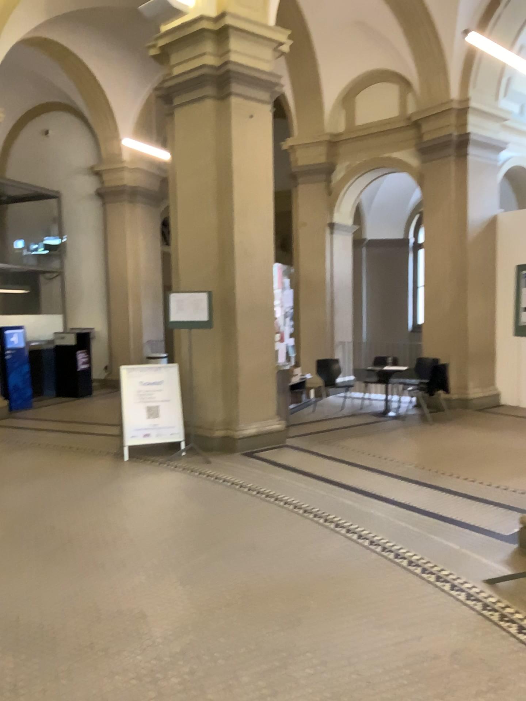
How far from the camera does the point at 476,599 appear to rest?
10.3ft

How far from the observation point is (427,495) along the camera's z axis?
15.9ft

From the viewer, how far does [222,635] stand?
2846mm

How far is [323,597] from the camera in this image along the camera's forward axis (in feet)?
10.5

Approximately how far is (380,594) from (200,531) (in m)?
1.44

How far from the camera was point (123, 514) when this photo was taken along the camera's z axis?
4500 millimetres

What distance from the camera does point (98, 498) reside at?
16.0 feet

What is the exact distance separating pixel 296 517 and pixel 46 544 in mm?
1769

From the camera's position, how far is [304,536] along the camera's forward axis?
405 cm

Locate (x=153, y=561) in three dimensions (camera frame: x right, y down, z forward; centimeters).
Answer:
(-69, 133, 367)

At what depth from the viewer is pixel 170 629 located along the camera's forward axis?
2900 mm

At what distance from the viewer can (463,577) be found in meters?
3.39

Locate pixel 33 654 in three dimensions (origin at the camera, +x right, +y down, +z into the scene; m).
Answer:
(-1.07, 1.42, 2.72)

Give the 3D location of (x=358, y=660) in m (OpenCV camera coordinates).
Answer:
(0.43, 1.40, 2.64)
